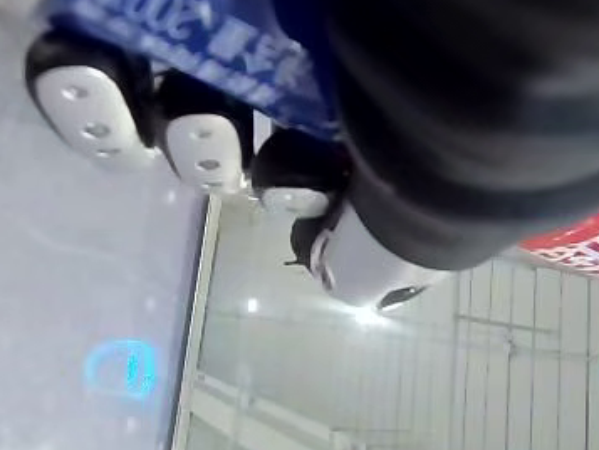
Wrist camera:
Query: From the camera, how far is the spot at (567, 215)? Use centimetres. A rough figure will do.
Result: 9
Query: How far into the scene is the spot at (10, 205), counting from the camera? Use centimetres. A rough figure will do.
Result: 36
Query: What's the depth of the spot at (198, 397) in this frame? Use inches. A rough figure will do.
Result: 16
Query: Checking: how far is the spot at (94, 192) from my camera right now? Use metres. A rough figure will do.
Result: 0.39
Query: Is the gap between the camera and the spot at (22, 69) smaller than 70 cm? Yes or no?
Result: Yes.
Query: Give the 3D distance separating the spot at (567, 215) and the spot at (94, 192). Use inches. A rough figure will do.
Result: 14
